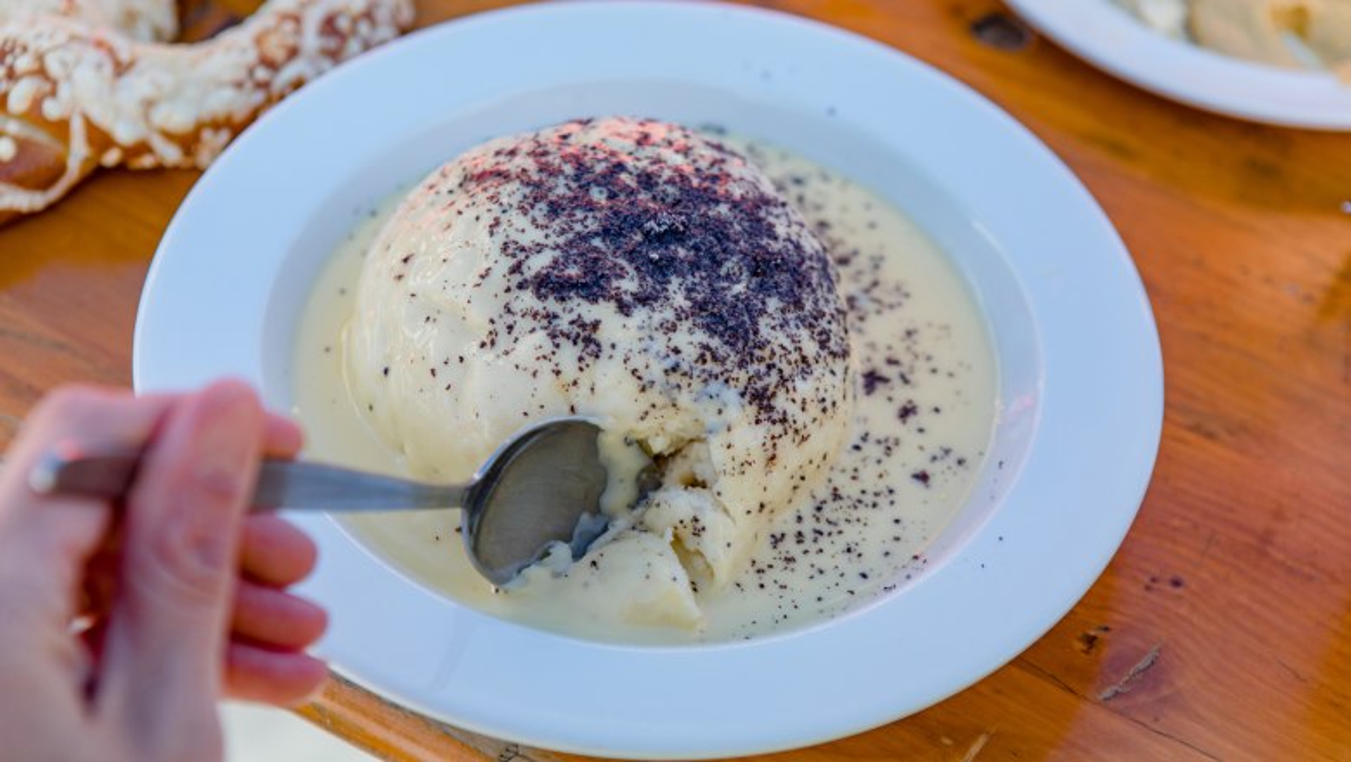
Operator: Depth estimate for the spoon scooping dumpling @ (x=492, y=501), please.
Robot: 37.3 centimetres.
